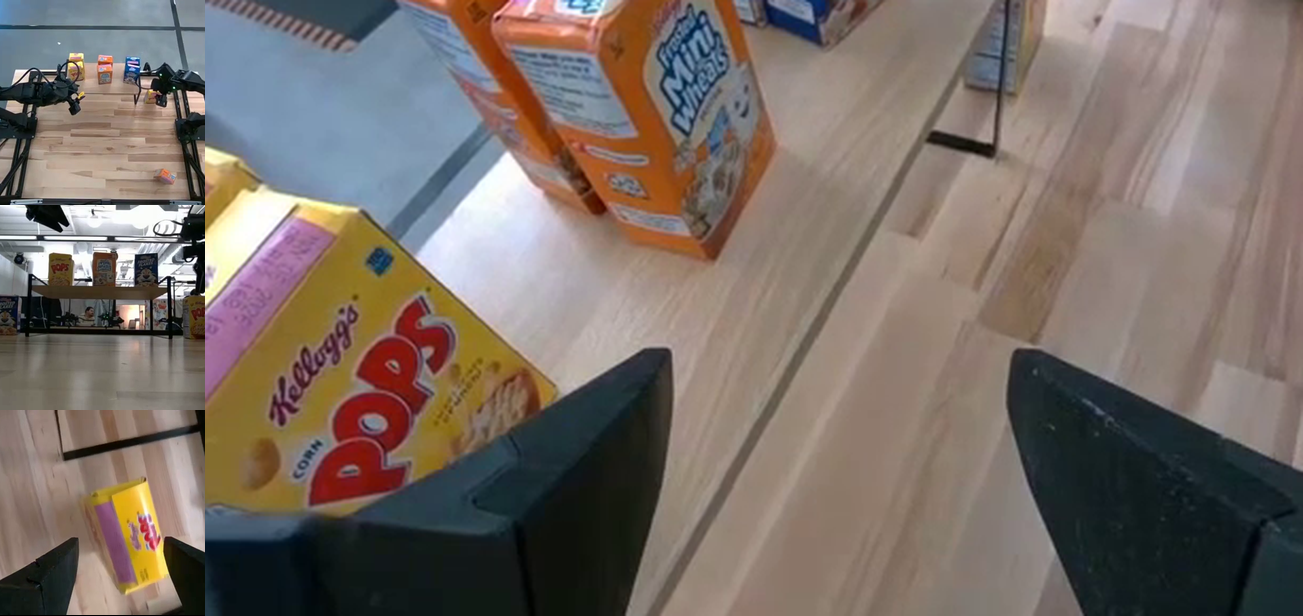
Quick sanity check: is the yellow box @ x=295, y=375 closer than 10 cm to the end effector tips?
no
